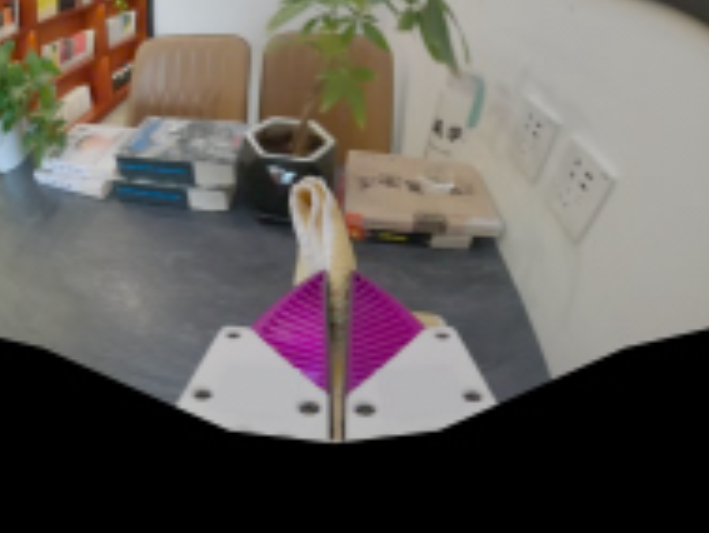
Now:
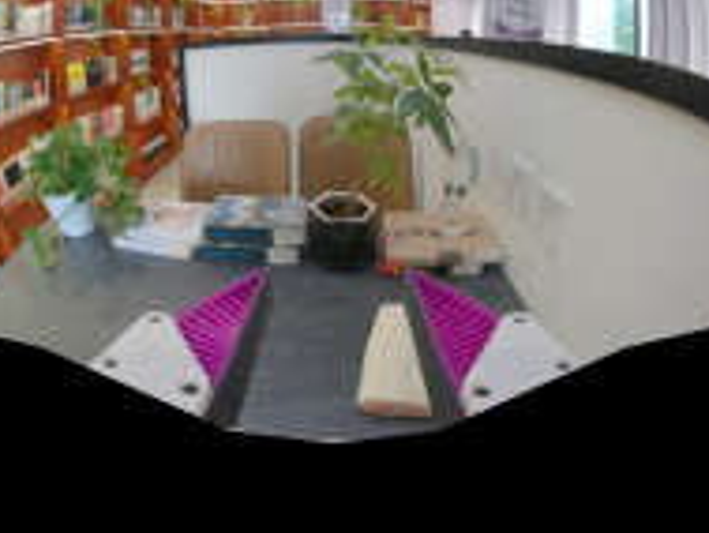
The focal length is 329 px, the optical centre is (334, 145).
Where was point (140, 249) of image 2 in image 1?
[58, 185]
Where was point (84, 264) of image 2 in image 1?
[5, 204]
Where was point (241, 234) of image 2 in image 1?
[158, 168]
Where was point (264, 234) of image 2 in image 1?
[184, 169]
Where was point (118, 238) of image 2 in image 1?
[38, 171]
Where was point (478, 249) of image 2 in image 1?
[468, 216]
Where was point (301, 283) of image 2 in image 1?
[227, 240]
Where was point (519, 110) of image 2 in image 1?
[543, 36]
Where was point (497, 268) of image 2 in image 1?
[490, 245]
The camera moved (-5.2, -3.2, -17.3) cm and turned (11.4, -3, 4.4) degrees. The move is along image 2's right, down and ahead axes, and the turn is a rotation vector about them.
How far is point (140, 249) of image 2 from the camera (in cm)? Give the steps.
Match in image 1: (58, 185)
Lens distortion: too large to triangulate
Depth ≈ 61.8 cm
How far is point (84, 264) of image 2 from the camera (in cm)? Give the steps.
Match in image 1: (5, 204)
Lens distortion: too large to triangulate
Depth ≈ 53.9 cm
